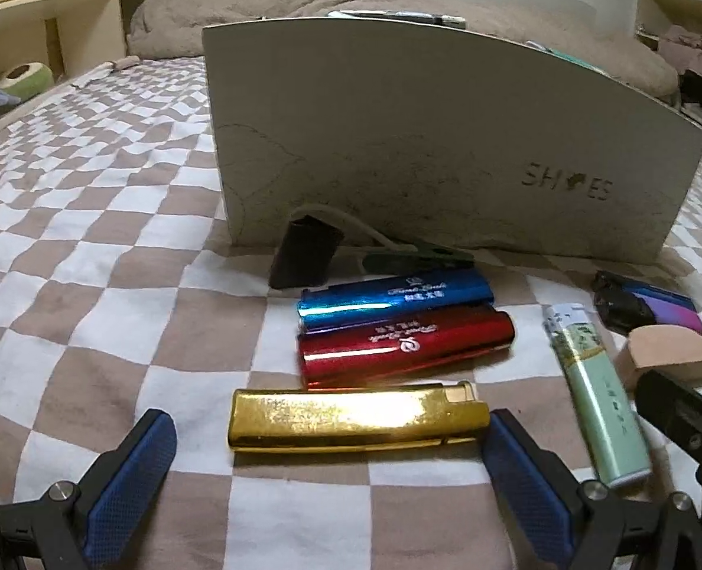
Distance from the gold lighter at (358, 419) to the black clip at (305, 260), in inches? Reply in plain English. The black clip at (305, 260) and the gold lighter at (358, 419) are 2.8 in apart.
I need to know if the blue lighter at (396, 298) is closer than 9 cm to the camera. no
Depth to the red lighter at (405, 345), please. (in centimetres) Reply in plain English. The distance between the lens and the red lighter at (405, 345) is 11.9 cm.
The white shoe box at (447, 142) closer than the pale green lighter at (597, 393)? no
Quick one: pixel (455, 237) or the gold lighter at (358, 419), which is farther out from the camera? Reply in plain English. When the gold lighter at (358, 419) and pixel (455, 237) are compared by camera distance, the farther is pixel (455, 237).
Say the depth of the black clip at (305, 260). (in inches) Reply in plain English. Looking through the camera, the black clip at (305, 260) is about 5.8 in away.
